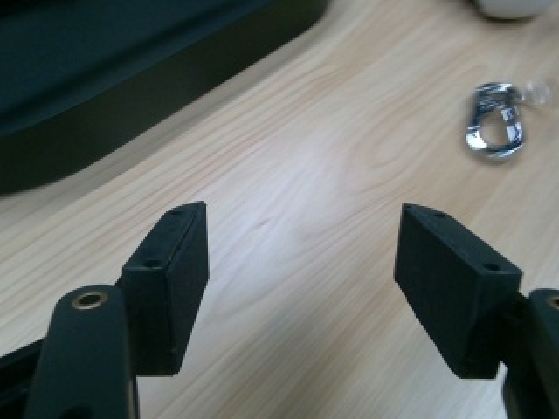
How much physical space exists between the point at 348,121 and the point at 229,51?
2.78 inches

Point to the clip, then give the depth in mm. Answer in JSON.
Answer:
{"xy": [496, 126], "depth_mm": 189}

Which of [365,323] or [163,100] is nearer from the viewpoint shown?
[365,323]

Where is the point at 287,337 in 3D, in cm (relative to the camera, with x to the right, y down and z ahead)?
(0.3, 4.4, 12.9)

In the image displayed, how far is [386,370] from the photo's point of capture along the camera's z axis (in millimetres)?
124

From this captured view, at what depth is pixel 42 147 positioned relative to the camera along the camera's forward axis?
0.487 feet

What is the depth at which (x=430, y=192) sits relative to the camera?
16.5 cm

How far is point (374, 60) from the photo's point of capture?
21.7 centimetres

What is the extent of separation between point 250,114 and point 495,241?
12.3 centimetres

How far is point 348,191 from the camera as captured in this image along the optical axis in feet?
0.540

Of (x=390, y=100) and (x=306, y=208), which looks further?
(x=390, y=100)

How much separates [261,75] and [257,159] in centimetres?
6.1

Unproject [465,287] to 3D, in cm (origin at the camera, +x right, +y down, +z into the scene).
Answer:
(3.6, 1.5, 7.4)

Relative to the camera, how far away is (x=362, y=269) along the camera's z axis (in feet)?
0.472

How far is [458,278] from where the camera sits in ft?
0.248

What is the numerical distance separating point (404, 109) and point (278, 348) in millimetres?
135

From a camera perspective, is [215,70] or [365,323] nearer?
[365,323]

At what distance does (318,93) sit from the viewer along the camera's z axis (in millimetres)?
200
